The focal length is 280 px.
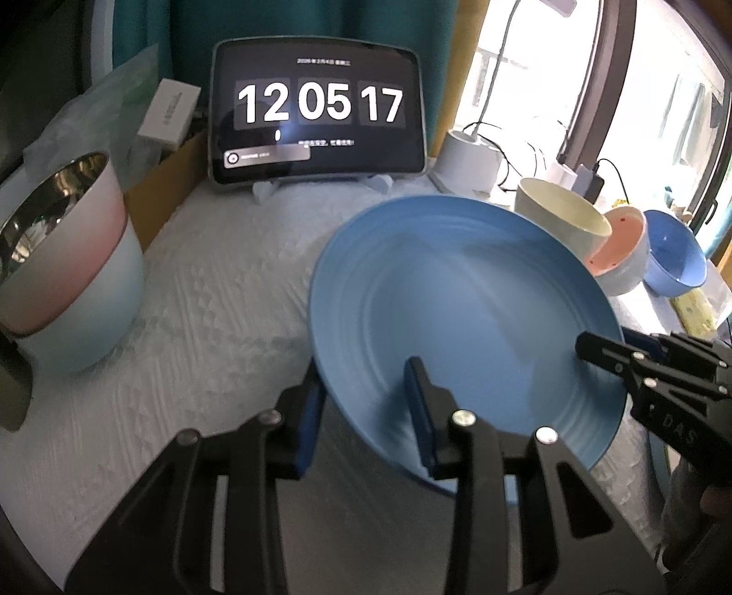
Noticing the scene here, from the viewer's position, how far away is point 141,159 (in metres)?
0.15

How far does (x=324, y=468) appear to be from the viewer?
11.8 cm

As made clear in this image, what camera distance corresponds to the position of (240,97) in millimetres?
214

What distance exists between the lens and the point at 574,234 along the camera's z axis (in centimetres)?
19.8

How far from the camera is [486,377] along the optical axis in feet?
0.43

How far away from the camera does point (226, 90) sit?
0.672 feet

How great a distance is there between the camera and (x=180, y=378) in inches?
5.26

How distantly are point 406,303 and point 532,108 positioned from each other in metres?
2.26

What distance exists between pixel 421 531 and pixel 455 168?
36.4cm

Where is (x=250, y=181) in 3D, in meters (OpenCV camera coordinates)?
(-0.115, -0.116, 0.252)

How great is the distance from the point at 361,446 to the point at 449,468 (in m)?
0.07

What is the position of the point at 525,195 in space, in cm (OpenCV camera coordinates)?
(15.7, -9.8, 22.6)

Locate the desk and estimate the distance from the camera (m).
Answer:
(220,311), 0.168 m

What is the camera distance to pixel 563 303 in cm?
15.8

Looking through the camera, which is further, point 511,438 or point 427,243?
point 427,243

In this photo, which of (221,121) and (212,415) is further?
(221,121)

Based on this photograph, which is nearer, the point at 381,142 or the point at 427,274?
the point at 427,274

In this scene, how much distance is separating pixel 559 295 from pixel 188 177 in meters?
0.35
